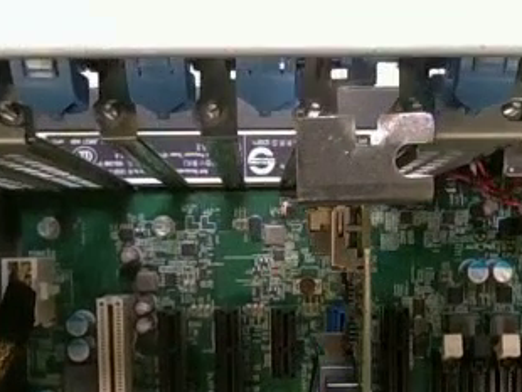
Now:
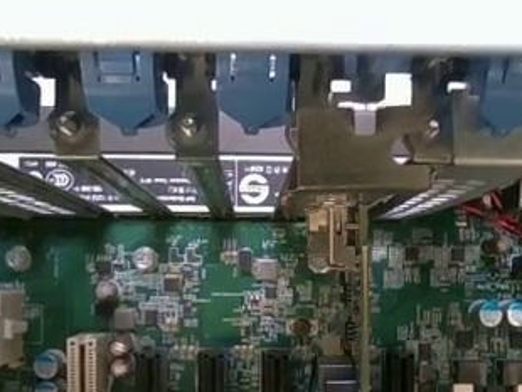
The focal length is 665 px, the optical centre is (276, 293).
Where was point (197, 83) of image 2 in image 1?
[219, 72]
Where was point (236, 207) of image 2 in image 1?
[246, 178]
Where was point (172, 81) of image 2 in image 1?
[198, 72]
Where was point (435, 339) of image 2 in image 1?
[428, 295]
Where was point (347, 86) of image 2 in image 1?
[344, 73]
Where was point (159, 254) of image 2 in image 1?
[176, 222]
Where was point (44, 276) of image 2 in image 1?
[72, 244]
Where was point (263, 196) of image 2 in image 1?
[270, 167]
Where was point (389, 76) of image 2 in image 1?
[380, 64]
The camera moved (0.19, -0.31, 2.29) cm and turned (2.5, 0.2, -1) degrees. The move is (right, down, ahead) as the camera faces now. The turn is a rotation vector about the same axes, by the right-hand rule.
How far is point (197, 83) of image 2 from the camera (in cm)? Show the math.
Match in image 1: (219, 72)
Lens distortion: small
Without the rotation = (219, 72) rotated by (-2.5, -0.2, 1) degrees = (221, 103)
Parallax in x = 221 − 197 = 24 px
Pixels from centre = 221 − 276 = -55 px
Depth = (focal length × move right − pixels from centre × move ahead) ÷ parallax = (665 × 0.19 − (-55) × 2.29) ÷ 24 = (126.35 − (-125.95)) ÷ 24 = 252.3 ÷ 24 = 10.5 cm
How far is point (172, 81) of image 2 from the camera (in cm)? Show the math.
Match in image 1: (198, 72)
Lens distortion: small
Without the rotation = (198, 72) rotated by (-2.5, -0.2, 1) degrees = (200, 102)
Parallax in x = 200 − 172 = 28 px
Pixels from centre = 200 − 276 = -76 px
Depth = (focal length × move right − pixels from centre × move ahead) ÷ parallax = (665 × 0.19 − (-76) × 2.29) ÷ 28 = (126.35 − (-174.04)) ÷ 28 = 300.39 ÷ 28 = 10.7 cm
